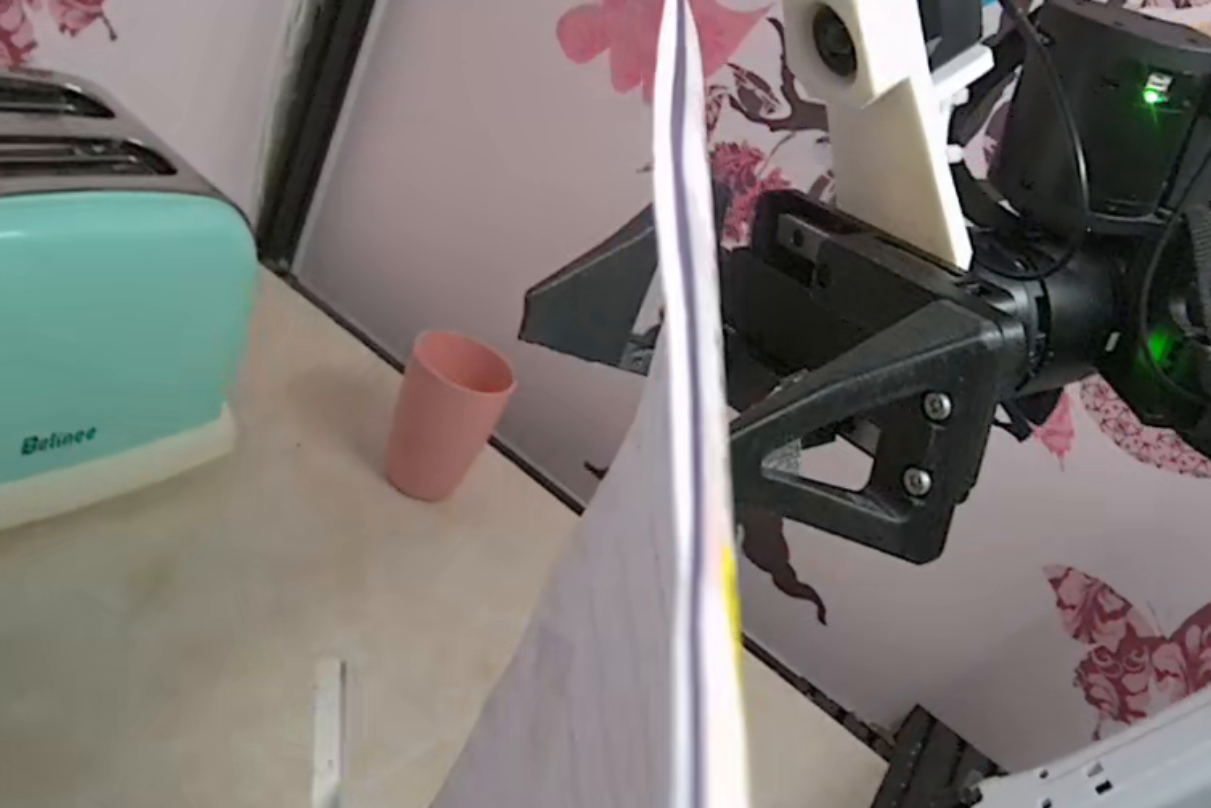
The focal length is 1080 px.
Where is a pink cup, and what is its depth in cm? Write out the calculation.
Location: (453, 394)
Edges: (417, 498), (473, 339)
Size in pixels = sqrt((473 - 417)^2 + (498 - 339)^2) = 169 px
Physical size: about 12.0 cm
Depth = focal length * physical size / size in pixels = 1080 * 12.0 / 169 = 76.7 cm
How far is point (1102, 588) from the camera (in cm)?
83.3
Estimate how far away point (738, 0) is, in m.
0.828
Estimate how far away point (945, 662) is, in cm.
89.8
